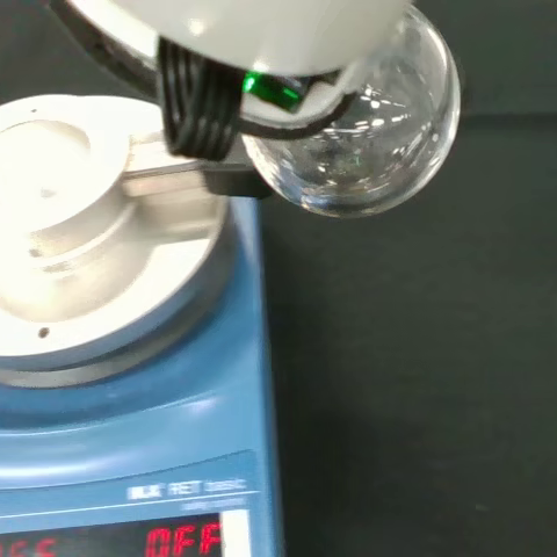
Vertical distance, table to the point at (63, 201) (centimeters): 11
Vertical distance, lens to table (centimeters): 31
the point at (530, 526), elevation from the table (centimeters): 0
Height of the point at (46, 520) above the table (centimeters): 6
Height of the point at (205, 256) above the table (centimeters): 9
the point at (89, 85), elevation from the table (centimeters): 0
